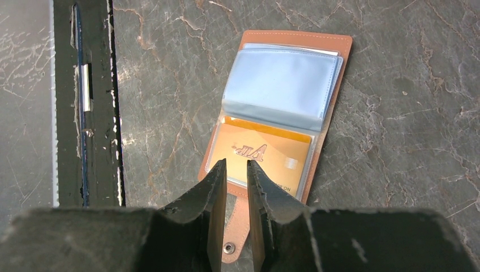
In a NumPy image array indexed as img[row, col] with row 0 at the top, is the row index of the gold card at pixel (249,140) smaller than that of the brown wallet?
No.
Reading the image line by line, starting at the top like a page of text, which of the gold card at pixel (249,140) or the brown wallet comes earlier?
The brown wallet.
